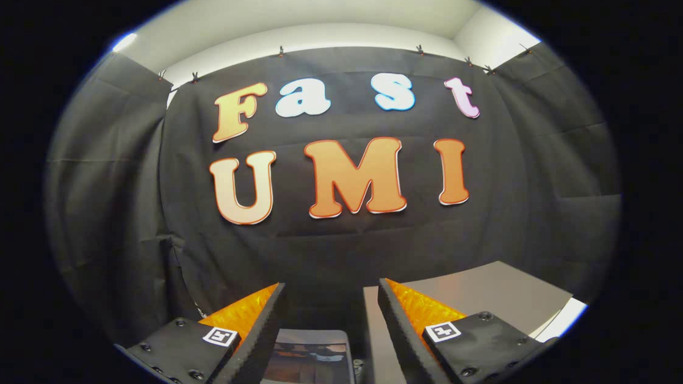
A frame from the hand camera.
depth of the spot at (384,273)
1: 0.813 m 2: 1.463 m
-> 1
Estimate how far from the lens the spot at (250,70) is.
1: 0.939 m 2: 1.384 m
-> 1
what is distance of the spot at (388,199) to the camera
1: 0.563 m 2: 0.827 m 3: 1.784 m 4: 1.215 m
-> 2
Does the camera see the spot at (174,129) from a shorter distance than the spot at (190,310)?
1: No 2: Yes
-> 1
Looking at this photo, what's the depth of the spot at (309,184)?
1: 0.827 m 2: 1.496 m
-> 1
